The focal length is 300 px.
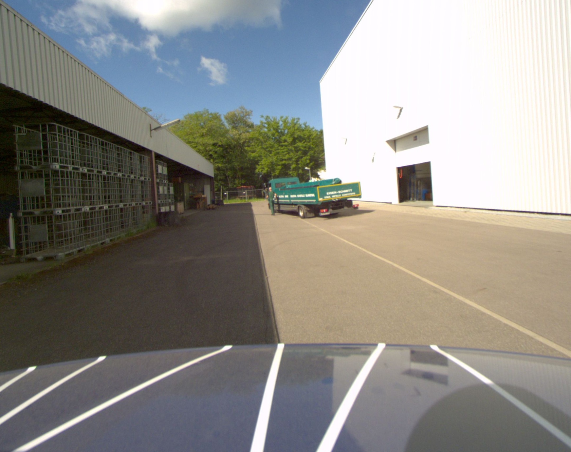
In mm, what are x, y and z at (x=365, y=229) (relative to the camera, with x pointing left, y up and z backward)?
(-3101, -97, -11672)

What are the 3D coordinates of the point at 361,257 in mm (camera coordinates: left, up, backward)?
(-1842, -743, -7388)

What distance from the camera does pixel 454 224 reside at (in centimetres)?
1074

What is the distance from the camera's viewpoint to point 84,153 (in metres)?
9.38

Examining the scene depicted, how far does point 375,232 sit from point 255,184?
187 feet

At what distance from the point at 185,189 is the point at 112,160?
2047 centimetres

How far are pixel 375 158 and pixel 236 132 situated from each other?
131 feet

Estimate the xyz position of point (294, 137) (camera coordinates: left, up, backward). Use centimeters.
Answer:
(-155, 1577, -5171)

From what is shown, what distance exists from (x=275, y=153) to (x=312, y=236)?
41.7 metres

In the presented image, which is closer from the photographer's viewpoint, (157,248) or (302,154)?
(157,248)

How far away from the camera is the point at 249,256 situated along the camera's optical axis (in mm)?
7975

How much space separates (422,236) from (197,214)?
19026 millimetres

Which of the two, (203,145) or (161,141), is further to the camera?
(203,145)

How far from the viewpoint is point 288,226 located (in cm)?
1420

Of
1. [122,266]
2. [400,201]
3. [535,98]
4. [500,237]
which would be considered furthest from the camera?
[400,201]

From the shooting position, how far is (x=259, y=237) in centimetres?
1103

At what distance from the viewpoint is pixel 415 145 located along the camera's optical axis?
58.4ft

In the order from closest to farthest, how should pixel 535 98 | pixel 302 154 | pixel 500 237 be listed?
pixel 500 237, pixel 535 98, pixel 302 154

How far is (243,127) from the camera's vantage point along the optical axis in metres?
59.0

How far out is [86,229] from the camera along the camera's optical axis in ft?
31.7

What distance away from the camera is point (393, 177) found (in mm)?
20411

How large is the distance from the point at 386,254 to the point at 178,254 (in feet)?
18.7

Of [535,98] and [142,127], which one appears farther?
[142,127]
